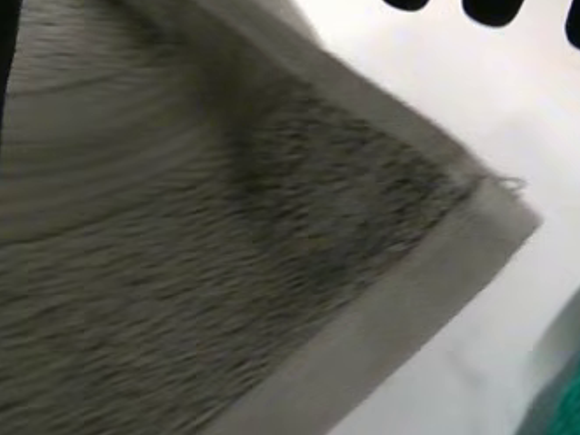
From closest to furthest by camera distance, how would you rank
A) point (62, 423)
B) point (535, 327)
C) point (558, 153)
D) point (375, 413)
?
point (62, 423) < point (375, 413) < point (535, 327) < point (558, 153)

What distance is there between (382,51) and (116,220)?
0.537 ft

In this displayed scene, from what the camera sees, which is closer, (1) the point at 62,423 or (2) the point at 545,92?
(1) the point at 62,423

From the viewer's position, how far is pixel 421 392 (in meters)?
0.21

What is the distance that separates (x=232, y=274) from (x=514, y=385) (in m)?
0.12

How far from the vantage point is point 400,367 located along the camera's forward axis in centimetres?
21.4

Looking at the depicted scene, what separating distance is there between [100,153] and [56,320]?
4.8 cm

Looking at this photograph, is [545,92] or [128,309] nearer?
[128,309]

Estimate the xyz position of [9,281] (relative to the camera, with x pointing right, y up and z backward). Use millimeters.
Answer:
(-63, -14, -156)

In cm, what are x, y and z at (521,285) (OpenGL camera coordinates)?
(9.3, -2.7, -27.5)

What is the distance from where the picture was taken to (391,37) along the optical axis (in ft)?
1.01

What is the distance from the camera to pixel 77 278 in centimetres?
16.5

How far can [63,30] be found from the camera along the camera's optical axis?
193 mm

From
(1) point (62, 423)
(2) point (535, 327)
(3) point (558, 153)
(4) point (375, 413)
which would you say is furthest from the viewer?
(3) point (558, 153)

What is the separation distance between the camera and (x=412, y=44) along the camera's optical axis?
0.32m

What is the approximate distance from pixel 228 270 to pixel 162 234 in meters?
0.02

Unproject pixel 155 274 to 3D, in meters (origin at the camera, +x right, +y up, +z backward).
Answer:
(-0.034, -0.014, -0.177)

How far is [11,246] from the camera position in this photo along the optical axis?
16.0cm

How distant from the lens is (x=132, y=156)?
18.8 cm

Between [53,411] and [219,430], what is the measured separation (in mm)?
39

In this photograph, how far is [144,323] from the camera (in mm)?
168

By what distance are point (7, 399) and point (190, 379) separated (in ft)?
0.14

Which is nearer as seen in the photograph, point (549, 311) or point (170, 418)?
point (170, 418)
